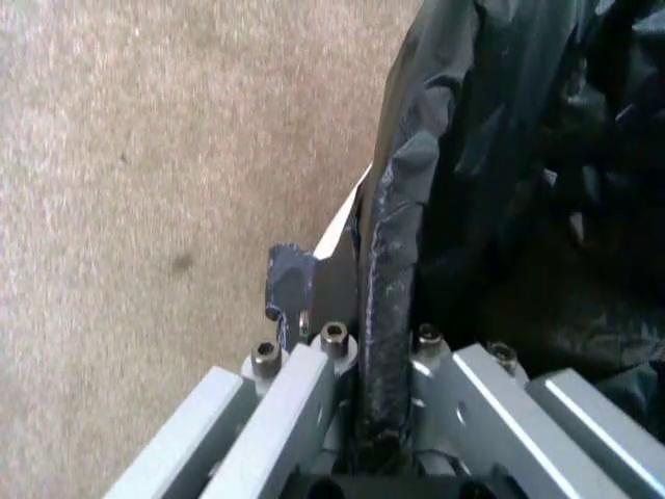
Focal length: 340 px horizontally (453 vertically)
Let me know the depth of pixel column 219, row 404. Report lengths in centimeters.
Approx. 7.6 cm.

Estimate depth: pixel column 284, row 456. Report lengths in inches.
Approx. 2.6 in.

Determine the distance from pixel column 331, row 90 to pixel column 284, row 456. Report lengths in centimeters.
Approx. 34.3 cm.

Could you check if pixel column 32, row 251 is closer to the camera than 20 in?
Yep.

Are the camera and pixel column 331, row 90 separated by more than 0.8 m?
Nope.

